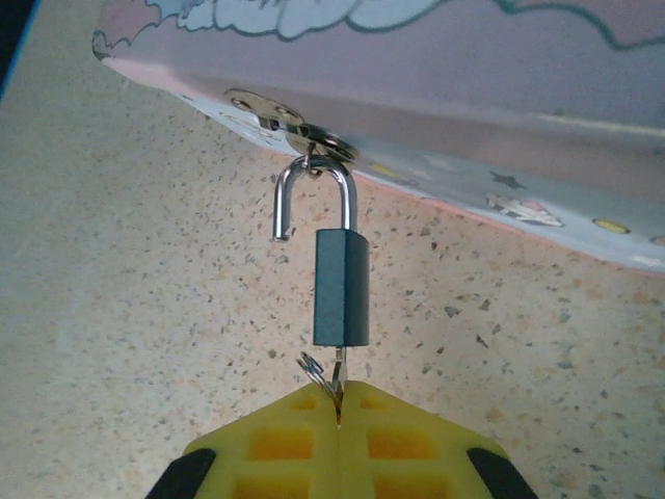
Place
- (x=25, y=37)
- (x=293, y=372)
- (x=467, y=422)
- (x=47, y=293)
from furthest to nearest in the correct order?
(x=25, y=37) > (x=47, y=293) > (x=293, y=372) > (x=467, y=422)

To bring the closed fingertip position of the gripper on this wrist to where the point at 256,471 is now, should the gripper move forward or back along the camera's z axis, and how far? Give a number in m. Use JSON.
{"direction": "back", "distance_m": 0.034}

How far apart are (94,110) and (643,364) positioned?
0.371 meters

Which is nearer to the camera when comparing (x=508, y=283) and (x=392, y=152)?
(x=392, y=152)

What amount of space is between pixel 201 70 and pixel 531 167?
0.071 m

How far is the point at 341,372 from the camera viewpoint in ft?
0.297

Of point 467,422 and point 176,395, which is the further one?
point 176,395

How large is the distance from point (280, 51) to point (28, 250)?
350 mm

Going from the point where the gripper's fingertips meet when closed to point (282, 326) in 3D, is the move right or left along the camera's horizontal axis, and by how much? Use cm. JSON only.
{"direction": "left", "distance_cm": 2.1}

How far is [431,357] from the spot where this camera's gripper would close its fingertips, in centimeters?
3.9

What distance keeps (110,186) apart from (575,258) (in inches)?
10.66

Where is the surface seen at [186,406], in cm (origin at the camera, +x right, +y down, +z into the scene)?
(-6.4, 6.6, 17.5)

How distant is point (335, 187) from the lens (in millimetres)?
157

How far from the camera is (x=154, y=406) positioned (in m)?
0.188

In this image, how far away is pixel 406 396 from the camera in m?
0.121

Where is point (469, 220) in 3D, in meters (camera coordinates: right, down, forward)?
(0.041, -0.010, 0.123)

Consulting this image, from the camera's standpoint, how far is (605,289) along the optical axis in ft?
0.326

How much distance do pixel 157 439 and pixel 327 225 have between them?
124mm

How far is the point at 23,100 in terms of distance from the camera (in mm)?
443

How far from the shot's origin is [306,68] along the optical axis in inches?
2.77

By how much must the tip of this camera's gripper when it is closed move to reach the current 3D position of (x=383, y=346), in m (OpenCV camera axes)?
(0.014, -0.005, 0.036)

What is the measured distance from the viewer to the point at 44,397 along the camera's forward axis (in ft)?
0.828

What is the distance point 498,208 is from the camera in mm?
97

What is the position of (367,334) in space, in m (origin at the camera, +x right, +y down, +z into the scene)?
(0.007, 0.017, 0.088)

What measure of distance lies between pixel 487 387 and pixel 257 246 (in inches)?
4.16

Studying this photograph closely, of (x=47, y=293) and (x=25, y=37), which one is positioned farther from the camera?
(x=25, y=37)

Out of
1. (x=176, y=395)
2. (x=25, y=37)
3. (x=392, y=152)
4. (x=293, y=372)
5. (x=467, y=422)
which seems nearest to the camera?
(x=392, y=152)
